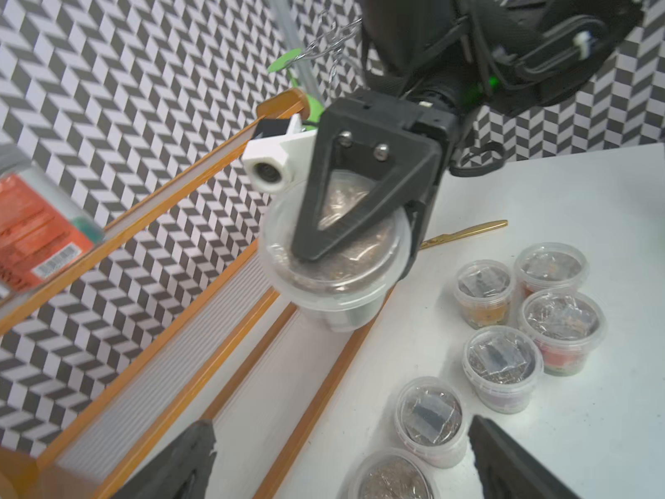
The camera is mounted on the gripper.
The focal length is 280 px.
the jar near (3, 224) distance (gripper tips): 10.9 inches
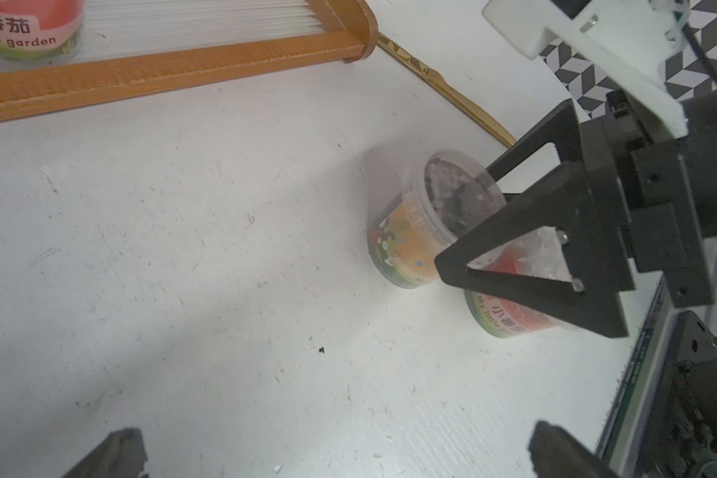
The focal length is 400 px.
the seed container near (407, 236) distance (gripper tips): 6.2 inches
